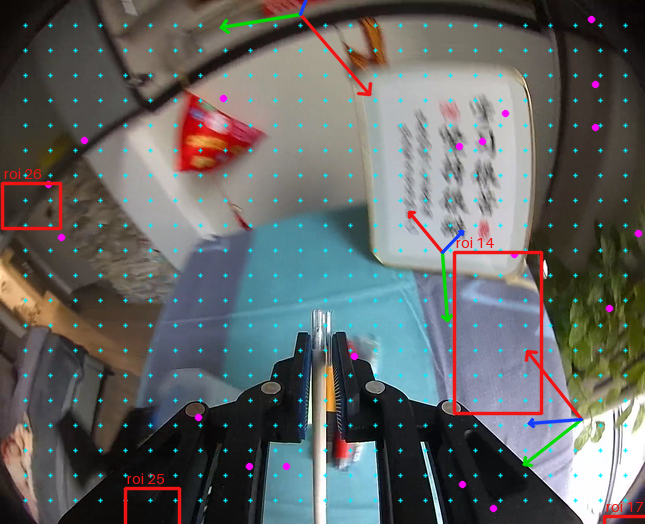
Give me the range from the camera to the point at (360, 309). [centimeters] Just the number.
28.3
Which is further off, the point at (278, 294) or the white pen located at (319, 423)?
point at (278, 294)
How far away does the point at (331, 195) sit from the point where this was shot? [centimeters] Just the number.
61.9
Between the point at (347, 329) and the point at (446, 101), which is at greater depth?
point at (347, 329)
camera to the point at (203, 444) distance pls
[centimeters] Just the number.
5.2
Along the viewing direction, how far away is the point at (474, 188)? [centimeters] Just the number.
21.1
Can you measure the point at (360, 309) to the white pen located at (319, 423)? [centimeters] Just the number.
18.1
